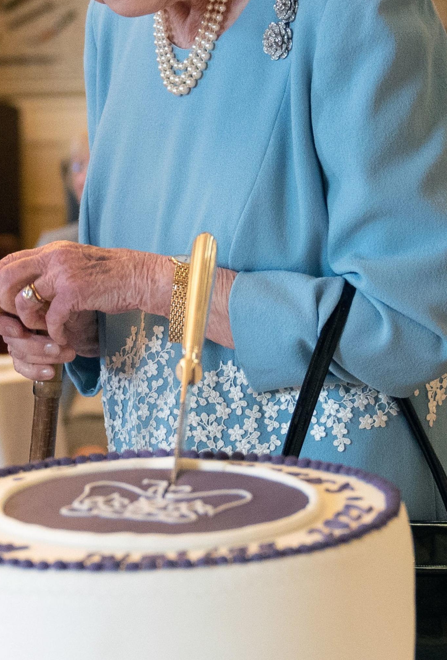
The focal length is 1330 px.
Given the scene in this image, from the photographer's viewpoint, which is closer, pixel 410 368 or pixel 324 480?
pixel 324 480

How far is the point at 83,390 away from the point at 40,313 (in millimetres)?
347

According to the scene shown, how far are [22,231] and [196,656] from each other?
9240 millimetres

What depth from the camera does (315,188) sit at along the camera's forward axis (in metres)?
1.35

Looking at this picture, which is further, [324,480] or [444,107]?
[444,107]

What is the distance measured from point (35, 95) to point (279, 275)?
28.8 feet

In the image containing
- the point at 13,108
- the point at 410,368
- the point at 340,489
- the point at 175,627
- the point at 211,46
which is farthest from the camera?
the point at 13,108

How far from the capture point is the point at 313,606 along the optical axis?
29.2 inches

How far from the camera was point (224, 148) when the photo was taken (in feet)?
4.75

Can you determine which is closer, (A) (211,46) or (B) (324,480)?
(B) (324,480)

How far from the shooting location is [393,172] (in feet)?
4.14

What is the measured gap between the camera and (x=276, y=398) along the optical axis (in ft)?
4.58

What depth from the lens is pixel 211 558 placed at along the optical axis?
72 cm

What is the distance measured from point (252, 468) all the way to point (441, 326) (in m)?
0.38

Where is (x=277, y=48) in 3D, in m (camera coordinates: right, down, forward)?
(0.06, -0.30, 1.40)

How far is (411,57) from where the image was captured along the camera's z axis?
4.27 feet

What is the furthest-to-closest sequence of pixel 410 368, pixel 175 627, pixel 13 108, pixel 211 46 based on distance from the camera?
pixel 13 108 → pixel 211 46 → pixel 410 368 → pixel 175 627

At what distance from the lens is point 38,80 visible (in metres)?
9.77

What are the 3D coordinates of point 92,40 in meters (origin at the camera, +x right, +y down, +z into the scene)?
(-0.17, -0.39, 1.75)

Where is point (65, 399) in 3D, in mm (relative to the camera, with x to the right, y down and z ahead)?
(-601, 265, 5061)

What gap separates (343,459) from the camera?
1357 millimetres

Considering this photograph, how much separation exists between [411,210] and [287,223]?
164 mm

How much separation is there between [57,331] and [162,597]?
70 centimetres
